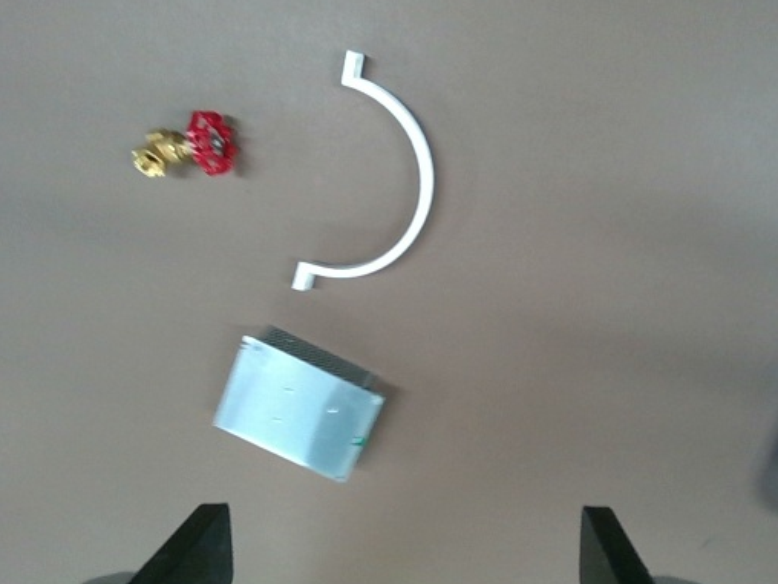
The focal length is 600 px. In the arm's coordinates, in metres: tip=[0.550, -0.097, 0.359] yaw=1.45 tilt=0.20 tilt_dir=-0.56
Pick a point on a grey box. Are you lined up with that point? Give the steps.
Grey box: pixel (299, 417)
Where the gripper would land: (467, 271)
Error right in the image ≈ -0.150 m
Error up in the image ≈ -0.127 m
Image right, in the arm's axes = (cos(yaw), sin(yaw)) = (cos(1.45), sin(1.45)) = (0.121, 0.993)
Image up, in the arm's axes = (-sin(yaw), cos(yaw)) = (-0.993, 0.121)
Move = error right · image right + error up · image up = -0.150 · (0.121, 0.993) + (-0.127) · (-0.993, 0.121) = (0.108, -0.164) m
New position = tip + move = (0.550, -0.097) + (0.108, -0.164) = (0.658, -0.261) m
Distance to move = √(0.108² + (-0.164)²) = 0.196 m
Lined up (within 0.02 m)? 0.196 ≥ 0.02, so no
